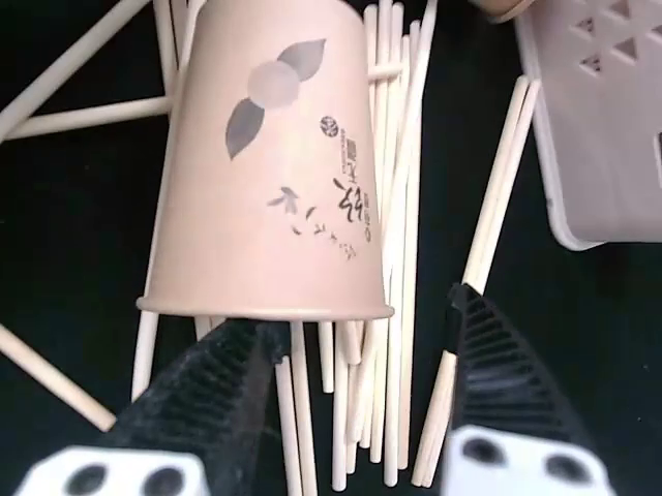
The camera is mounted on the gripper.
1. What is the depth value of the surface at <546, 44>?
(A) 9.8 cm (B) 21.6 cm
(B)
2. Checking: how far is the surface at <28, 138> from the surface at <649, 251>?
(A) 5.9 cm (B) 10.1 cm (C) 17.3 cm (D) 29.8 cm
(D)
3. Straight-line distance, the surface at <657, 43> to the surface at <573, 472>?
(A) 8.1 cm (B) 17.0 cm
(B)
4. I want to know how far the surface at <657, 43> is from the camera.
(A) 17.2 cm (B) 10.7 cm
(A)
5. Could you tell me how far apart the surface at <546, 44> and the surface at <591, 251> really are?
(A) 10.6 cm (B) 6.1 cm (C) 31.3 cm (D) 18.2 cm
(A)
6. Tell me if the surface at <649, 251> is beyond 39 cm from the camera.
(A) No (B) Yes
(A)
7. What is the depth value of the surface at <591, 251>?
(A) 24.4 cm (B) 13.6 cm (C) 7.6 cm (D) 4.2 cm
(A)
